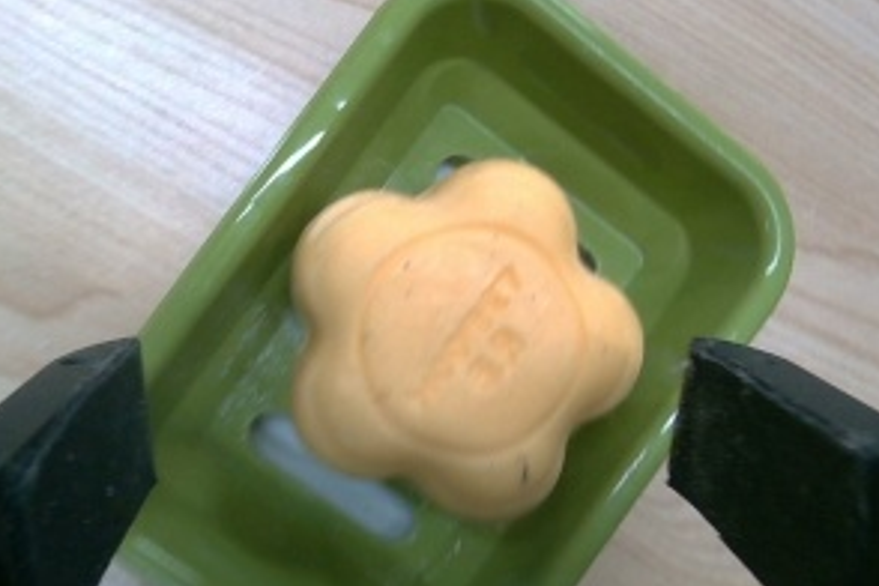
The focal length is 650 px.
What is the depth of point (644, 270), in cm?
14.4
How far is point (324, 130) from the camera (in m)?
0.113
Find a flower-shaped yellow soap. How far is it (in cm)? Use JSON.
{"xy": [470, 351], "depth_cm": 10.7}
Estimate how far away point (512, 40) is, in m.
0.123
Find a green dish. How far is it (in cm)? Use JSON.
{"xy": [476, 76], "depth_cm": 13.6}
